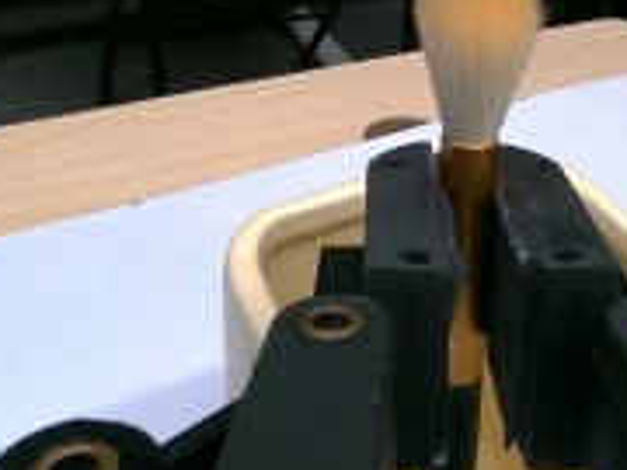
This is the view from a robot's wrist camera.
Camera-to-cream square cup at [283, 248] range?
14.6 cm.
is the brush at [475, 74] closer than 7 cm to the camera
Nope.
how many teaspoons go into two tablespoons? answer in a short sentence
there are six teaspoons in two tablespoons.
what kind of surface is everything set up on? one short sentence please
it's a light wood table with a white sheet over part of it.
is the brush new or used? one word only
unknown
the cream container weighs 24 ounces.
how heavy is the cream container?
24 ounces
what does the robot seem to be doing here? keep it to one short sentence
it seems to be putting a brush into a container or taking it out.
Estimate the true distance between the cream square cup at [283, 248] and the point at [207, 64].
149.0 cm.
